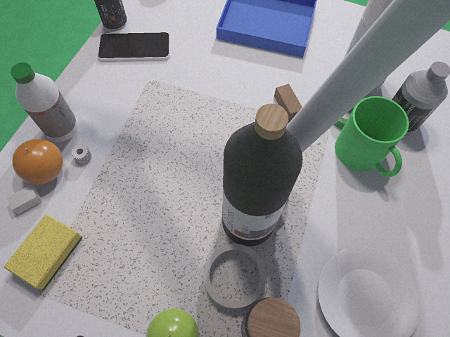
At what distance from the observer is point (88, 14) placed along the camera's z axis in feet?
5.825

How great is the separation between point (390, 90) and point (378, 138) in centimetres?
12.6

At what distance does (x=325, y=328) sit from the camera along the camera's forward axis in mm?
558

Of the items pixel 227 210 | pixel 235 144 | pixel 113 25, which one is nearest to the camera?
pixel 235 144

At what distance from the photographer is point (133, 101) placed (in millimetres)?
727

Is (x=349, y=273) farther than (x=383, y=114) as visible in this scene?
No

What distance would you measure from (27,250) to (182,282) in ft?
0.784

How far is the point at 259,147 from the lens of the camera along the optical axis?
0.367m

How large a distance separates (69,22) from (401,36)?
70.72 inches

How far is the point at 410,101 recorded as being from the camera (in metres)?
0.624

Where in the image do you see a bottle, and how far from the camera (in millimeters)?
(259, 175), 386 millimeters

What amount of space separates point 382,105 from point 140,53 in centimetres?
47.6

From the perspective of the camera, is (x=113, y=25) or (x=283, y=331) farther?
(x=113, y=25)

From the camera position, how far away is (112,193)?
645mm

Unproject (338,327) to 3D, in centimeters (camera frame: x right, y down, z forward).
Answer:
(16.4, 23.0, 54.4)

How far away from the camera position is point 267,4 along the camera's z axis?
2.761 feet

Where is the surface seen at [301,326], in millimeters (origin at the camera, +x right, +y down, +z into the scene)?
(114, 234, 558)

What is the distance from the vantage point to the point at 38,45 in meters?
1.689
